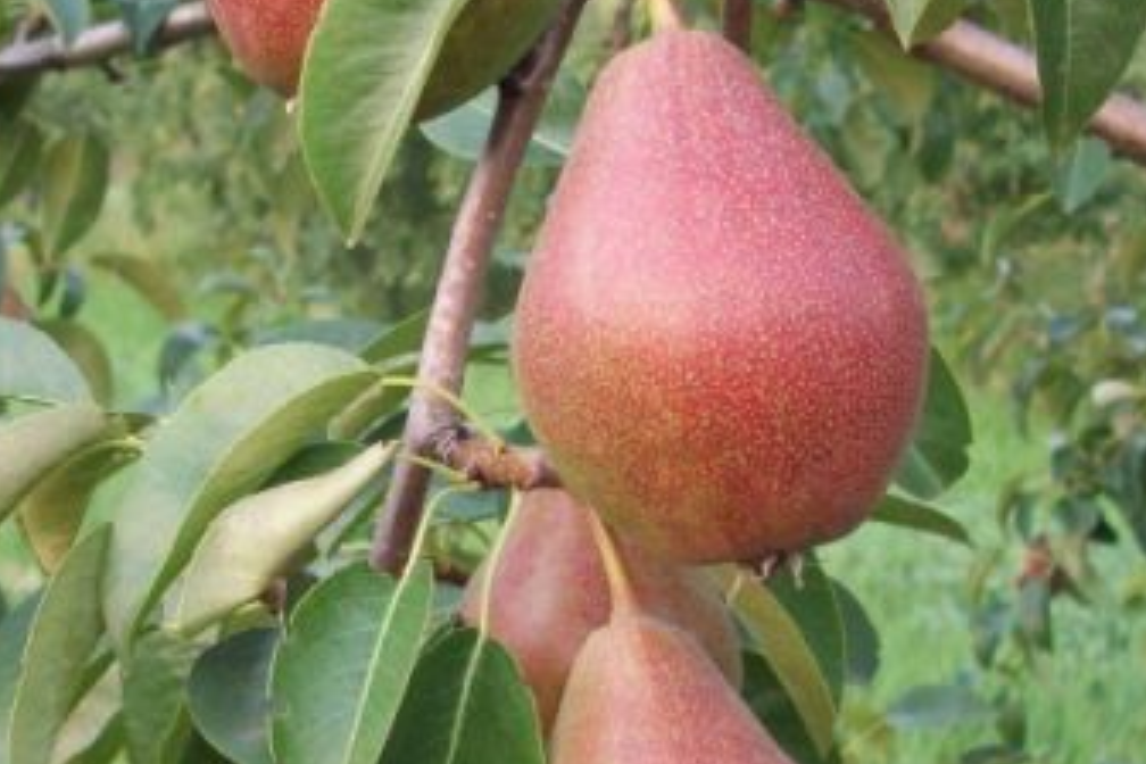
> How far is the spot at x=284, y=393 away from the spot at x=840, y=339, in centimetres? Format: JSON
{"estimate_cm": 12.2}
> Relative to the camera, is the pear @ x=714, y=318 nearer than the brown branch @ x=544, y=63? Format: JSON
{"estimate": true}
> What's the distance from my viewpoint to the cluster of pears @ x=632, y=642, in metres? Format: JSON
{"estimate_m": 0.619}
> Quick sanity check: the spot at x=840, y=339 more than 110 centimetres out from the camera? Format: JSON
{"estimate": false}
